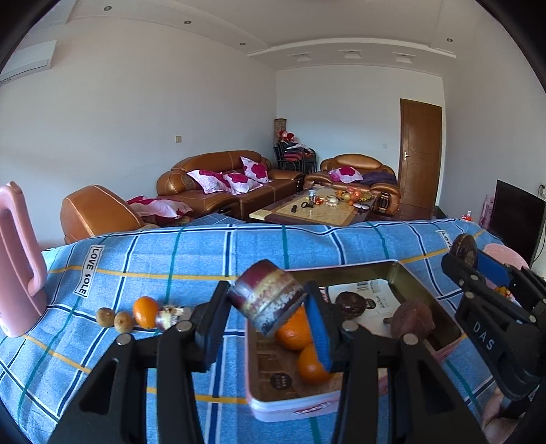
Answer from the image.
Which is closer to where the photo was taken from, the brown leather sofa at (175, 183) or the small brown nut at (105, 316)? small brown nut
